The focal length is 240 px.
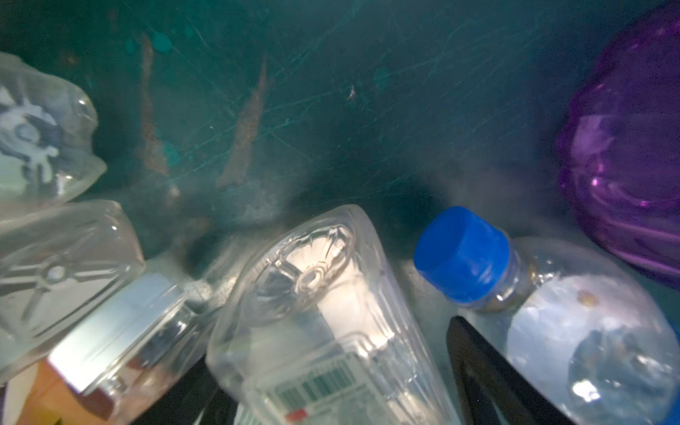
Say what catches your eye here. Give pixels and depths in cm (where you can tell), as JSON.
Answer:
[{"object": "blue-capped bottle", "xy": [463, 253], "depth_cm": 8.1}, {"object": "clear bottle", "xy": [312, 294]}]

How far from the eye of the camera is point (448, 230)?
3.50 inches

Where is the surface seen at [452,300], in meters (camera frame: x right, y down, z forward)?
(0.041, 0.037, 0.089)

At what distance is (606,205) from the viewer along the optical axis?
0.09 metres

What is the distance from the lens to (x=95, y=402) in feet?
0.28

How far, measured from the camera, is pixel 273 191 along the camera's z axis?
0.391ft

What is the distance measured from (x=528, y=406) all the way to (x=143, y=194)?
165 mm

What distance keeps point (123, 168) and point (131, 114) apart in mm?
26

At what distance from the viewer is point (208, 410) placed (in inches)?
3.09

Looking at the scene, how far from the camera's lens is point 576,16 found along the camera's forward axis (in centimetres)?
9.8

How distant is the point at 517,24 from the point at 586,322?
0.352 ft

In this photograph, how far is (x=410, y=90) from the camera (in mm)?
107

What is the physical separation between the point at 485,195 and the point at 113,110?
0.18m

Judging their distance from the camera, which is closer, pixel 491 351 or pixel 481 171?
pixel 491 351

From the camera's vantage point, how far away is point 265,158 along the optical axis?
0.12 meters

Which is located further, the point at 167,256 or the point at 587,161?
the point at 167,256

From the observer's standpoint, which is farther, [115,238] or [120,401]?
[115,238]

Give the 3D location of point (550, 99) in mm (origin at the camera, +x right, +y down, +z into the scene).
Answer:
(92, -39, 105)
